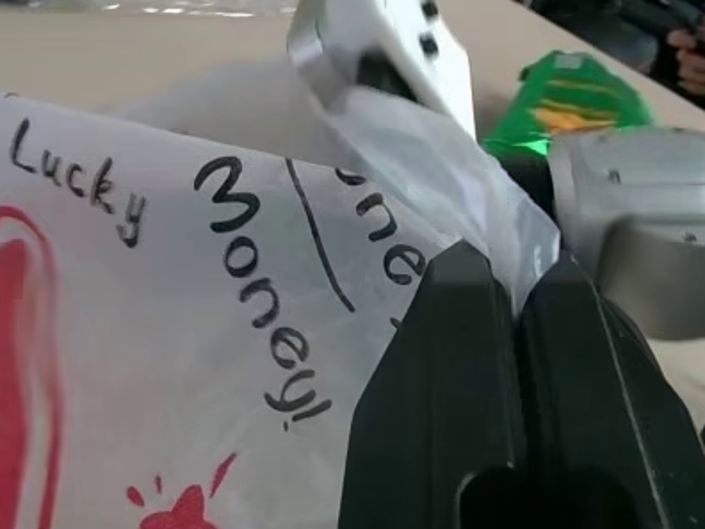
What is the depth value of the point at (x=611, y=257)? Approximately 201 mm
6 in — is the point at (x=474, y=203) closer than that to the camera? Yes
